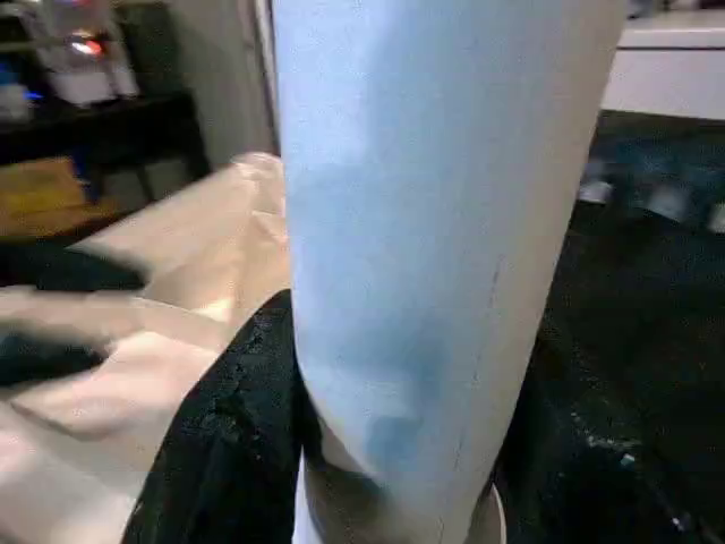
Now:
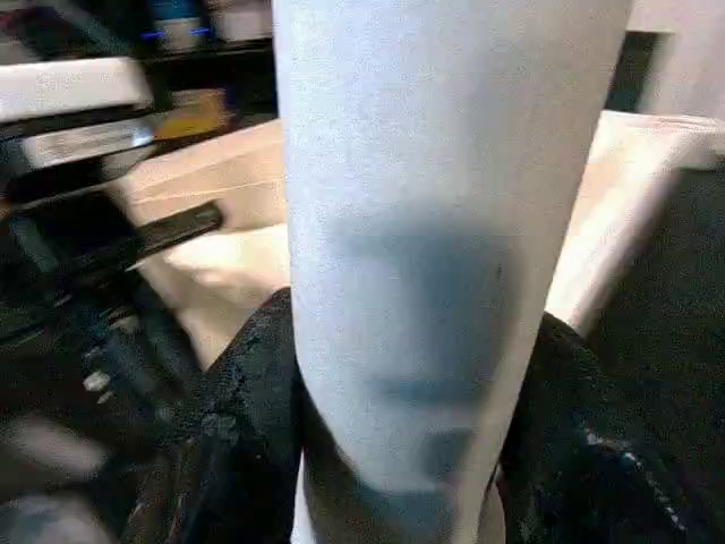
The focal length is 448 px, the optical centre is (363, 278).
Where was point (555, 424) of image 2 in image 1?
on the gripper
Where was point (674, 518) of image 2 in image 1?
on the gripper
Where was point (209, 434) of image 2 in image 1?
on the gripper
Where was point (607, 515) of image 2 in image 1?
on the gripper
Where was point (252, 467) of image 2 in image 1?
on the gripper
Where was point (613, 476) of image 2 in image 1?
on the gripper
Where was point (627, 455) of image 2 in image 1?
on the gripper
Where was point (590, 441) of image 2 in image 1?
on the gripper
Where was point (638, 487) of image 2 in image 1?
on the gripper
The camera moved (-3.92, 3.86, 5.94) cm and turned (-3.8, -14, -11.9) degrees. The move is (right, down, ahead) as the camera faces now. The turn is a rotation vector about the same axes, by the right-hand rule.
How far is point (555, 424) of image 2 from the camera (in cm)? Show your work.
In image 1: it moves with the camera, so can't triangulate
Depth ~ 6.8 cm
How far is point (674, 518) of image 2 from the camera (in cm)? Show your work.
In image 1: it moves with the camera, so can't triangulate
Depth ~ 5.1 cm
